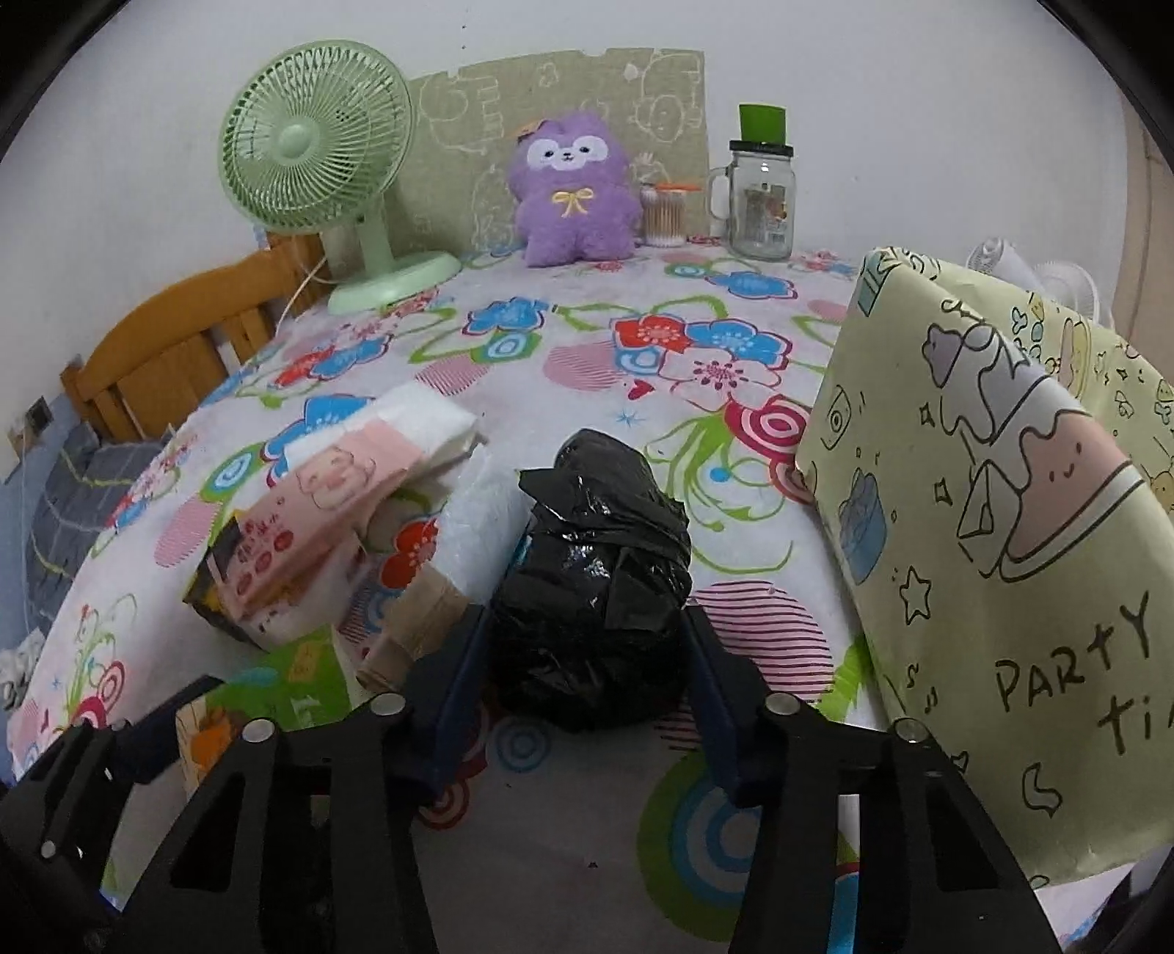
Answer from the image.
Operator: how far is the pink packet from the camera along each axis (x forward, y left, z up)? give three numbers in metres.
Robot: (0.132, 0.096, -0.006)
